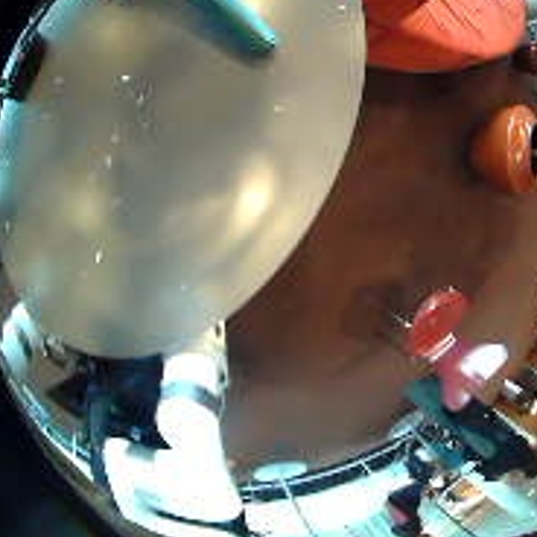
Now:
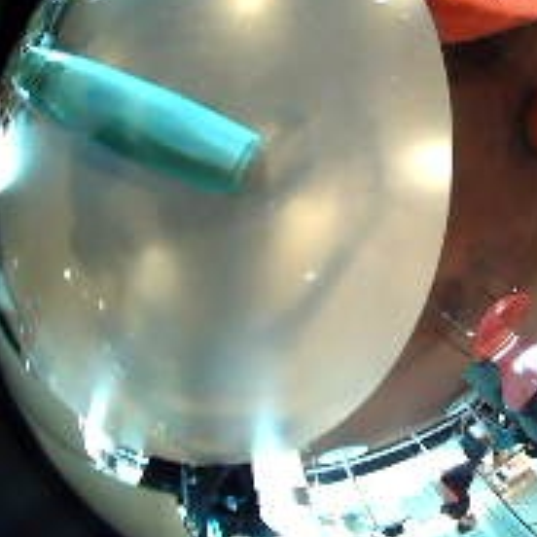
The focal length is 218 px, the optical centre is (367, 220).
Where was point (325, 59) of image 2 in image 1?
[308, 28]
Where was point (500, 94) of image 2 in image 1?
[448, 123]
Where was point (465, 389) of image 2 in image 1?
[409, 410]
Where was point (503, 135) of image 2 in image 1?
[447, 158]
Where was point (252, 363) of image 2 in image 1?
[220, 162]
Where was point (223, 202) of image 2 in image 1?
[250, 64]
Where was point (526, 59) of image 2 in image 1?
[478, 98]
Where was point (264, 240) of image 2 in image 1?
[261, 85]
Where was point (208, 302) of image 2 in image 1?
[218, 108]
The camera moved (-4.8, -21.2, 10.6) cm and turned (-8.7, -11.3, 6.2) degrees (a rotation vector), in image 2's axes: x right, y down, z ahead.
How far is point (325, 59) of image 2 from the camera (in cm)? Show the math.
Same point in image 1: (308, 28)
Lens distortion: too large to triangulate
Depth by eye ≈ 11.0 cm
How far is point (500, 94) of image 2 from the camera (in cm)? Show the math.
Same point in image 1: (448, 123)
Lens distortion: too large to triangulate
Depth by eye ≈ 107.8 cm
